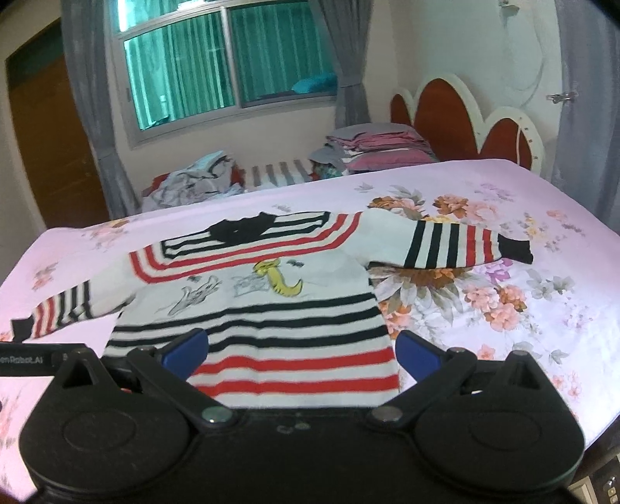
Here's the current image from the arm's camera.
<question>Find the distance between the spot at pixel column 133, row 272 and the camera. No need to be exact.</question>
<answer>0.53 m.</answer>
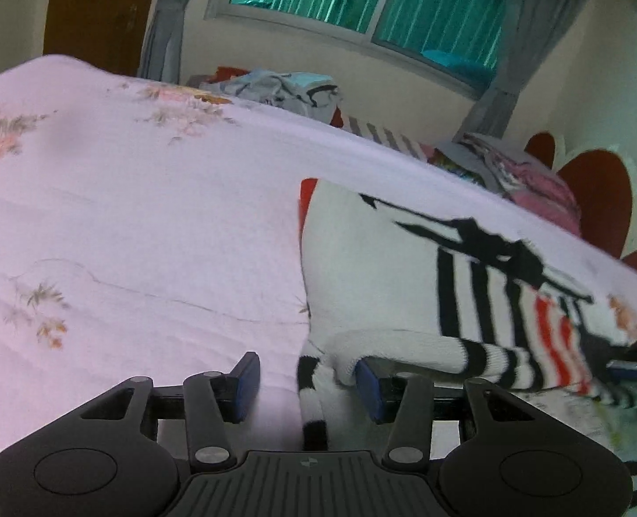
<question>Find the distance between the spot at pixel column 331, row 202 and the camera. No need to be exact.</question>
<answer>0.28 m.</answer>
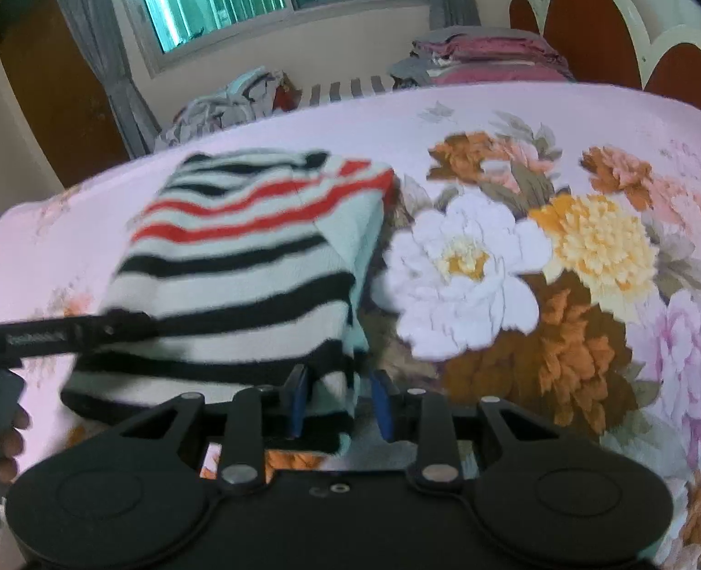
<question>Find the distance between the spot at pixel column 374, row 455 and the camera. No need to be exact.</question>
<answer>0.15 m.</answer>
